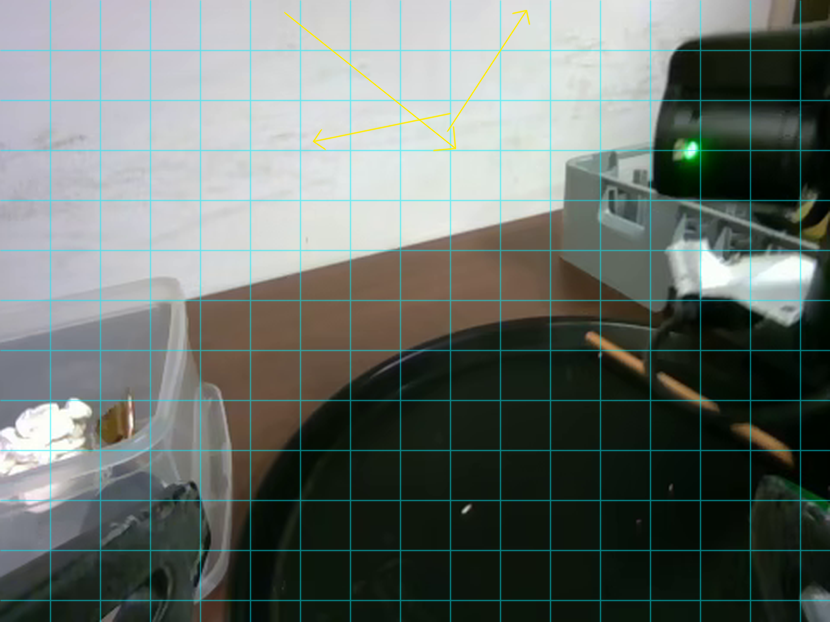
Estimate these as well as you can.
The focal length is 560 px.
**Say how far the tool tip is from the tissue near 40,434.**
~34.7 cm

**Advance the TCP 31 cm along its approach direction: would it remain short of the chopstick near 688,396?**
no

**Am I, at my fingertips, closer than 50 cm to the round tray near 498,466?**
yes

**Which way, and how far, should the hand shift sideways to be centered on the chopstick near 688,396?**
right by 13.7 cm

